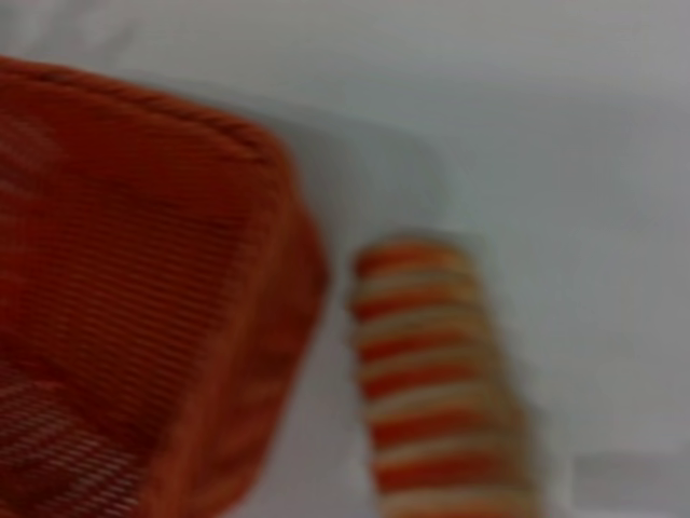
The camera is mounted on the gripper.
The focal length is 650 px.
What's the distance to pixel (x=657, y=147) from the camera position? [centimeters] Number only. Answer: 32.9
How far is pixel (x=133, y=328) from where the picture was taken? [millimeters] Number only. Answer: 432
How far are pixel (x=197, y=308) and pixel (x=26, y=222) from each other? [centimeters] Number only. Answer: 15.4
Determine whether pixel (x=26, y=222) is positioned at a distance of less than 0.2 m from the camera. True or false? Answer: false
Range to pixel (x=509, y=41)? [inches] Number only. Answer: 14.9
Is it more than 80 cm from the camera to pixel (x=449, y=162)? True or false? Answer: false
